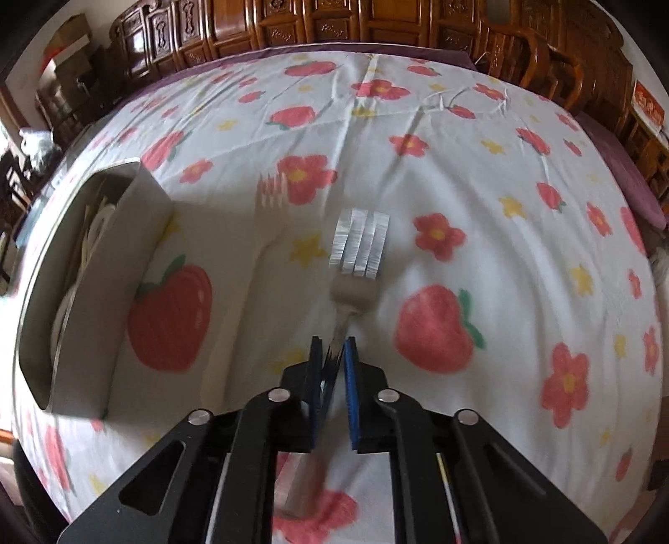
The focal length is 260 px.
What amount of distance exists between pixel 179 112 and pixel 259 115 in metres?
0.183

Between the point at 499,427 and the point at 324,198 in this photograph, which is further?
the point at 324,198

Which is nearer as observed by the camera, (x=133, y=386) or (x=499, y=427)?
(x=499, y=427)

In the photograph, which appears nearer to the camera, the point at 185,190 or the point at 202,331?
the point at 202,331

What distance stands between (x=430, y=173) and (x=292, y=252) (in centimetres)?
12.1

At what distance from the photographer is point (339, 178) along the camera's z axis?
179 millimetres

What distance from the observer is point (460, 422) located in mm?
63

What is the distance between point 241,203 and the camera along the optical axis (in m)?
0.178

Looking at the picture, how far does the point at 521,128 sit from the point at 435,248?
241 mm

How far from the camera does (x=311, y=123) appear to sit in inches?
8.43

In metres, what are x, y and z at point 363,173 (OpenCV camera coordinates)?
(0.023, -0.081, 0.179)

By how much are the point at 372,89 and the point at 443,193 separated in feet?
0.601

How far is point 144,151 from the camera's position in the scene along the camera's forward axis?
245mm

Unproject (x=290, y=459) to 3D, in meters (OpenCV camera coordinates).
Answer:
(-0.022, 0.091, 0.108)

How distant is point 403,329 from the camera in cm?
13.2

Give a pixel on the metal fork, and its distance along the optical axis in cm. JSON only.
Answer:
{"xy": [356, 268], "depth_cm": 14.5}

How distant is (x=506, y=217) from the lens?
156 millimetres

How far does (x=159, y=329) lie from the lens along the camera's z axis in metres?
0.143
